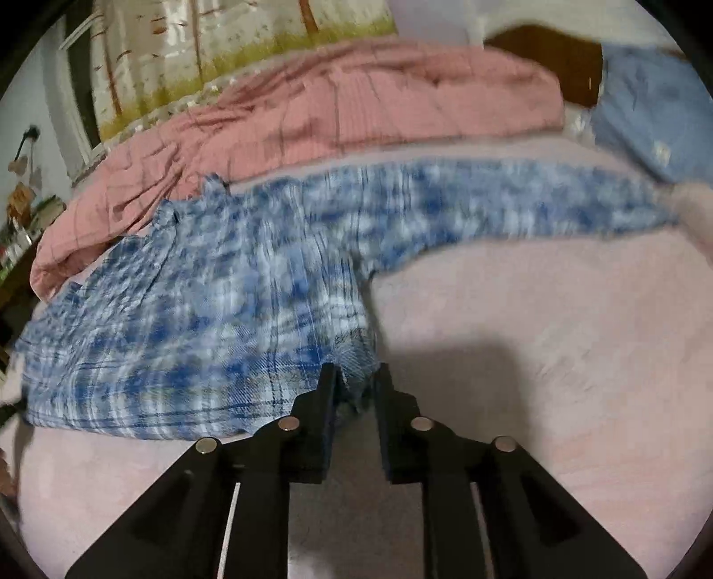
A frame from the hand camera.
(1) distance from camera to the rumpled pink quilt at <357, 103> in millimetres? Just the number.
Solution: 423
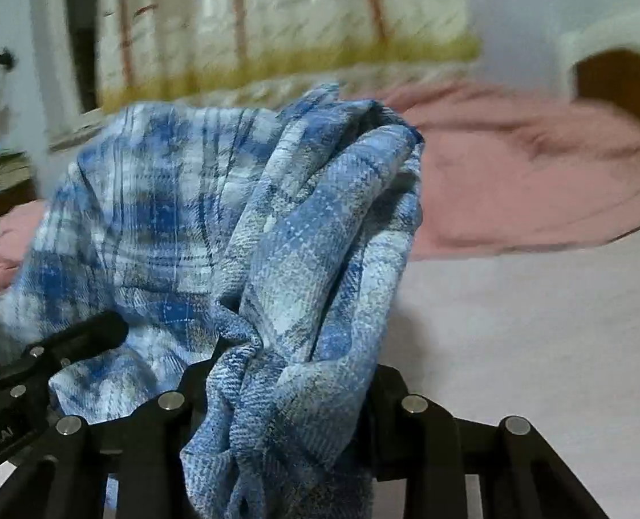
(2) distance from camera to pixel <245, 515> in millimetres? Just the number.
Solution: 64
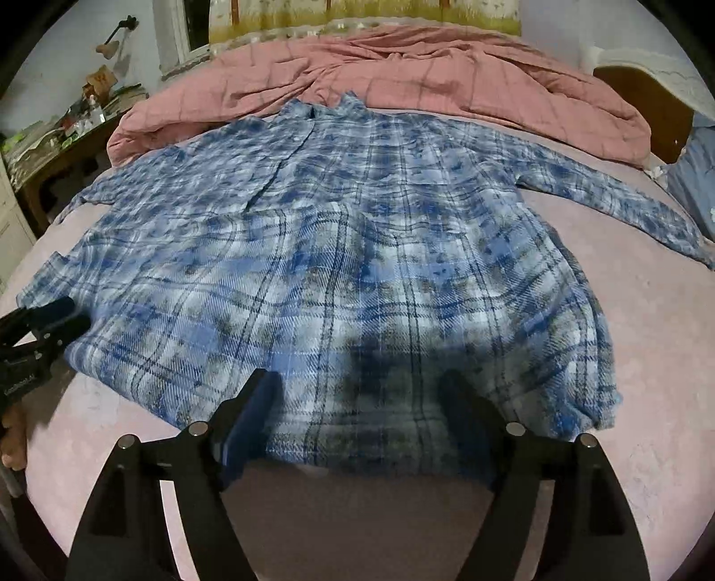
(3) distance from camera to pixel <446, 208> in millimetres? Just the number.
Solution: 202
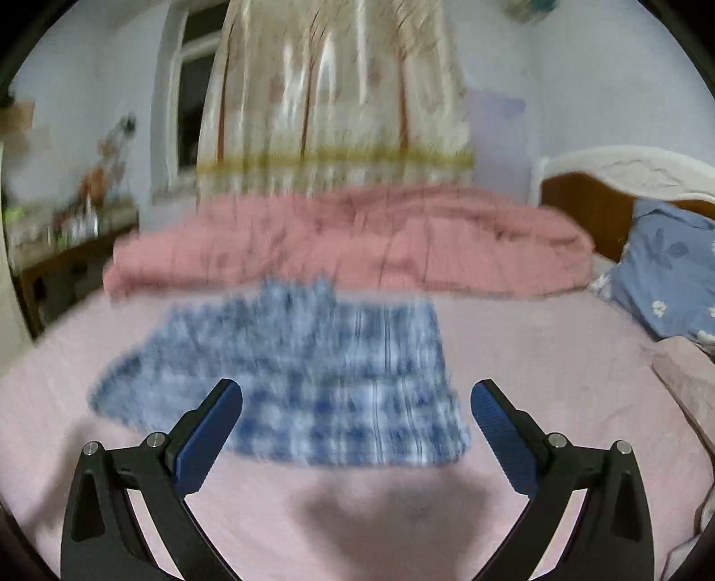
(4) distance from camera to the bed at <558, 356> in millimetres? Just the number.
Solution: 409
